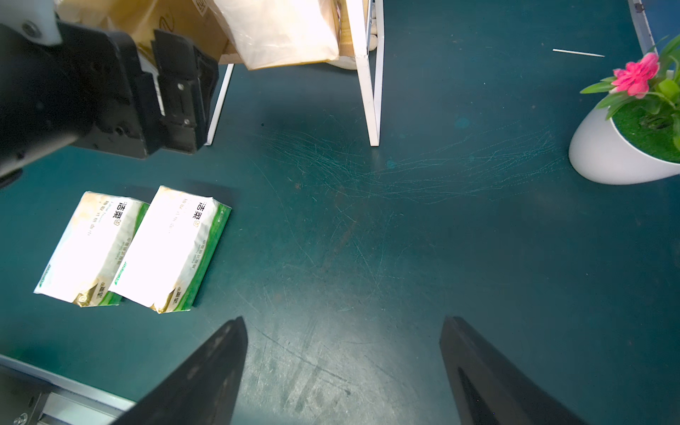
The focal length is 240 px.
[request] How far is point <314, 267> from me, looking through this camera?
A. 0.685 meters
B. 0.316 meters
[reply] B. 0.316 meters
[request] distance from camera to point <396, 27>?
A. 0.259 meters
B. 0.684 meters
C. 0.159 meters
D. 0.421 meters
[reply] D. 0.421 meters
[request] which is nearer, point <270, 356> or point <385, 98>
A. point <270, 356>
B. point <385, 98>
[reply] A. point <270, 356>
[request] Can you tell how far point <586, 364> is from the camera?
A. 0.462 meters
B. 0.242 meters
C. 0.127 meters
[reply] B. 0.242 meters
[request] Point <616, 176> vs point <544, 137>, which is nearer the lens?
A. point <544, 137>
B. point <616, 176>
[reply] B. point <616, 176>
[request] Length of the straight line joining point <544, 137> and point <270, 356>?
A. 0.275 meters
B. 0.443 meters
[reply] B. 0.443 meters
